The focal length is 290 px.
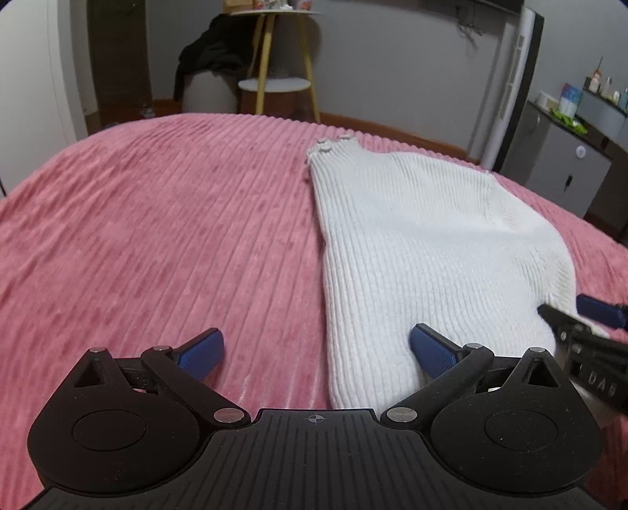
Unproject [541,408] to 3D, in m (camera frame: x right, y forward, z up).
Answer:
(0.058, 0.051, -0.038)

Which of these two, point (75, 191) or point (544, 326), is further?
point (75, 191)

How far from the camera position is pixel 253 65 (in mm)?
1326

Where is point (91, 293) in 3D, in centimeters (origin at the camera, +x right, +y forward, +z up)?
(-16.6, 17.2, -2.4)

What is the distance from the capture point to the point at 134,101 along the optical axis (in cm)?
185.7

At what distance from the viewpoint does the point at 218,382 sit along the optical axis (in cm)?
14.7

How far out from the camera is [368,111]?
60.11 inches

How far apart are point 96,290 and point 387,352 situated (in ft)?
0.665

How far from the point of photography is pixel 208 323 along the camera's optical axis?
0.171 metres

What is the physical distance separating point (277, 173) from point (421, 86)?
1492mm

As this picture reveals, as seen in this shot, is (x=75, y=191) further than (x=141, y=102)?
No

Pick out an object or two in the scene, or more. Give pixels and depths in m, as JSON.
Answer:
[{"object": "white knit garment", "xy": [423, 243], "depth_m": 0.180}, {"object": "pink bedspread", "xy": [157, 235], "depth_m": 0.215}]

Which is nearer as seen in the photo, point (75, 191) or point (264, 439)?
point (264, 439)

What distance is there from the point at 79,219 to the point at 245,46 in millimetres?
1517

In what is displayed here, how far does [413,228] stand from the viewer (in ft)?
0.634

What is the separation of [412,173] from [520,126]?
56.18 inches

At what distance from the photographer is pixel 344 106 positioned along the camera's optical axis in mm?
1555

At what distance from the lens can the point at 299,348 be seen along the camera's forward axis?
0.165 meters
